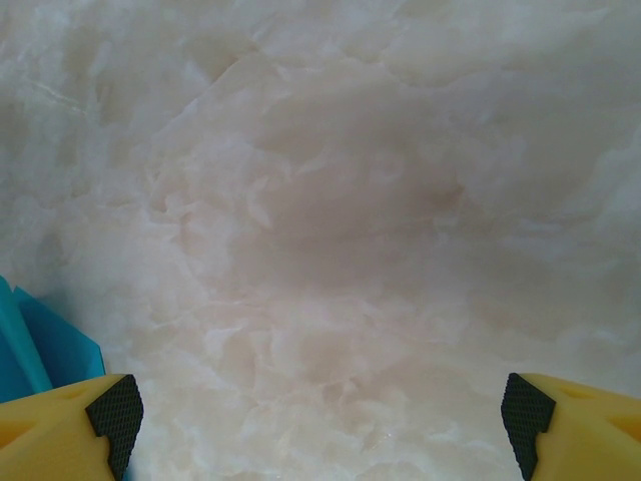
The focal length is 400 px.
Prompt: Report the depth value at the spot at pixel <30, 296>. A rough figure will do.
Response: 261 millimeters

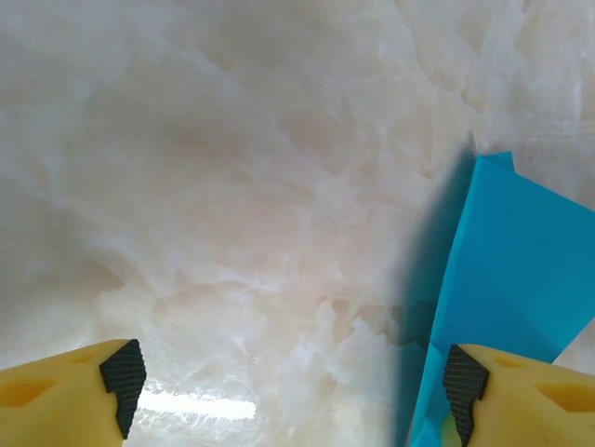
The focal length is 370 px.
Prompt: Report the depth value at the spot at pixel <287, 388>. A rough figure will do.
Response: 156 millimeters

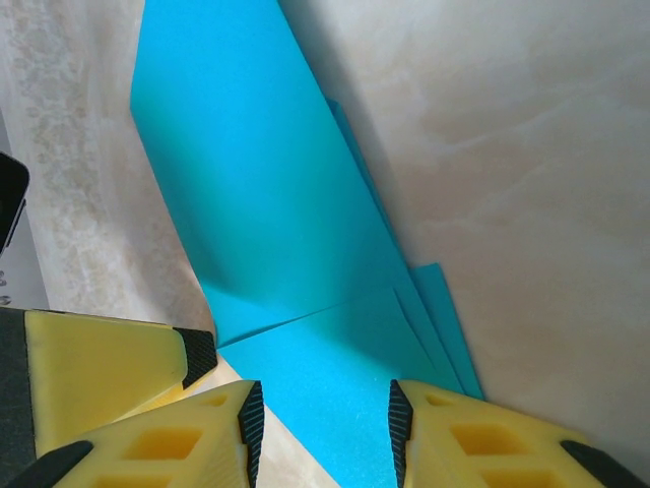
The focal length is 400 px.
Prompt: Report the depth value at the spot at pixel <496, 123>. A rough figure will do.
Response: 67 millimeters

